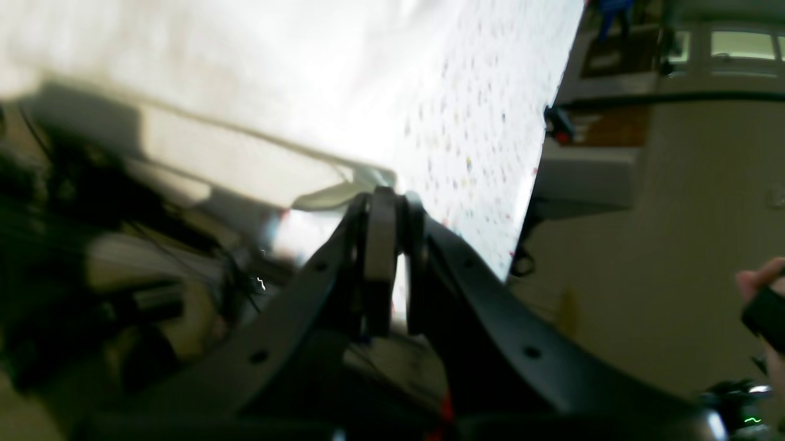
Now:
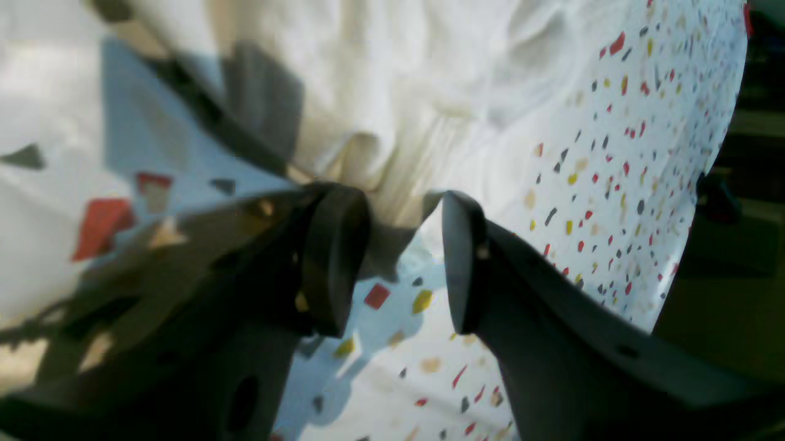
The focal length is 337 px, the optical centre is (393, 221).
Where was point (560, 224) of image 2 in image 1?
[440, 108]
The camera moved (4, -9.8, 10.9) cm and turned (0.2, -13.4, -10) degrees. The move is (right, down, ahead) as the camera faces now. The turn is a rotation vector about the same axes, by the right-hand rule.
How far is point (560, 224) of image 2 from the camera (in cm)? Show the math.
Match in image 1: (440, 108)
Lens distortion: small
With the camera's turn undone = (440, 108) rotated by (-0.2, 13.4, 10) degrees = (545, 119)
Parallax in y = 119 − 224 = -105 px
Pixels from centre = 119 − 221 = -102 px
Depth = (focal length × move down − pixels from centre × move ahead) ÷ parallax = (337 × (-9.8) − (-102) × 10.9) ÷ (-105) = (-3302.6 − (-1111.8)) ÷ (-105) = -2190.8 ÷ (-105) = 20.9 cm
